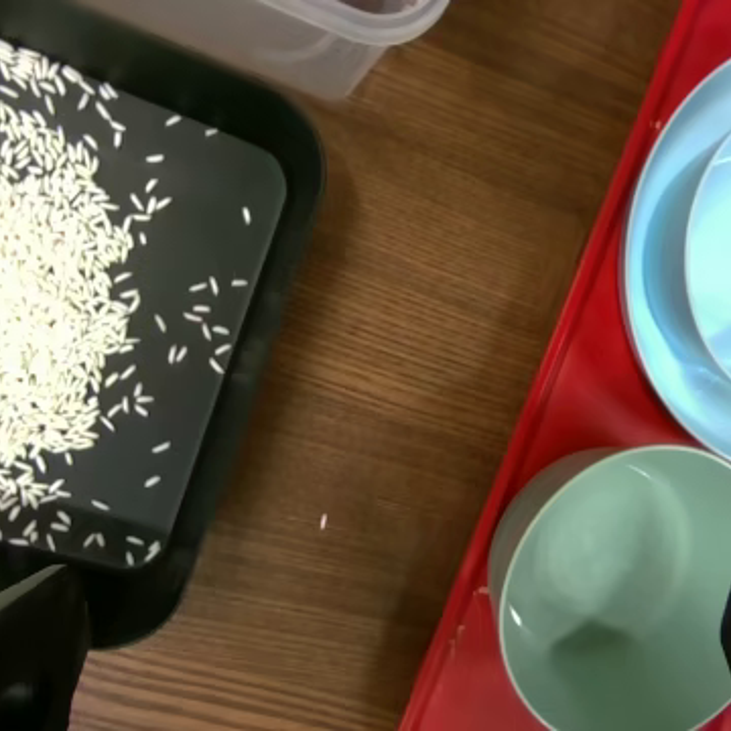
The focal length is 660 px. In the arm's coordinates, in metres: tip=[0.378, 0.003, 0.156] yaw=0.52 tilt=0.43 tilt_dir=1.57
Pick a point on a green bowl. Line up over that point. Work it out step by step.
Green bowl: pixel (634, 526)
Going straight down, the gripper lands at: (313, 418)
Error right in the image ~ 0.139 m
Error up in the image ~ -0.051 m
Image right, in the arm's axes = (cos(yaw), sin(yaw)) = (cos(0.52), sin(0.52)) = (0.868, 0.497)
Image up, in the arm's axes = (-sin(yaw), cos(yaw)) = (-0.497, 0.868)
Move = error right * image right + error up * image up = 0.139 * (0.868, 0.497) + (-0.051) * (-0.497, 0.868) = (0.146, 0.025) m
Target = tip + move = (0.378, 0.003) + (0.146, 0.025) = (0.524, 0.028) m
Length of the move = sqrt(0.146**2 + 0.025**2) = 0.148 m
Lined up before moving (within 0.02 m)? 0.148 >= 0.02, so no
